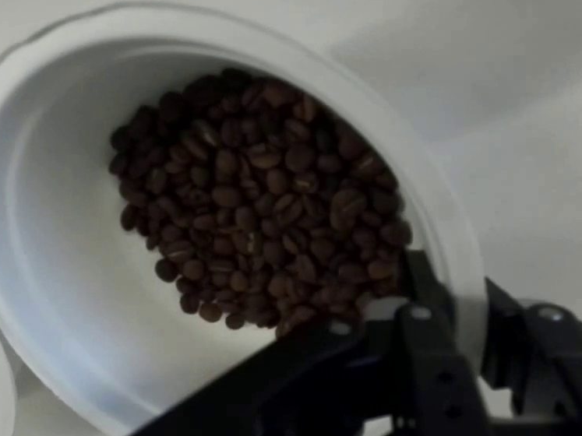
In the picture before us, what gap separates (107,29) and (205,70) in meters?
0.04

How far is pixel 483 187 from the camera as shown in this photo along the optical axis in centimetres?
17.8

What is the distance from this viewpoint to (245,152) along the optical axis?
19.2 centimetres

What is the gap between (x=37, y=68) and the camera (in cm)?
15.6

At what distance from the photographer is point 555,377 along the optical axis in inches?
3.74

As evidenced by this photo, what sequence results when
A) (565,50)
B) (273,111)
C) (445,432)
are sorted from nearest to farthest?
1. (445,432)
2. (565,50)
3. (273,111)

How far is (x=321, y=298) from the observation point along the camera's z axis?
0.651 feet

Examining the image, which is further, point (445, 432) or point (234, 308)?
point (234, 308)

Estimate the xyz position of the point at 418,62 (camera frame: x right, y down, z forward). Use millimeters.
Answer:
(38, -46, 167)

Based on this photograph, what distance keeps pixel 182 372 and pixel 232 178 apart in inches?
2.97

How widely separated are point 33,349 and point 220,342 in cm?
6.4

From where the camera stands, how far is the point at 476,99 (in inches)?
6.57

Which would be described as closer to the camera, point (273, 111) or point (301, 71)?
point (301, 71)

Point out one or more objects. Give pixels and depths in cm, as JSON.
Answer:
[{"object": "bowl", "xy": [61, 177], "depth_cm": 19.7}]

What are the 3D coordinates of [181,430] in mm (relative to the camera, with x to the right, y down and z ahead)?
(-17, 34, 91)

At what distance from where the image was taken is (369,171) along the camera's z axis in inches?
7.06

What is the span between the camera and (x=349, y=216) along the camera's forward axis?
0.18 m

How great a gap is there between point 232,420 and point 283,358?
19 millimetres
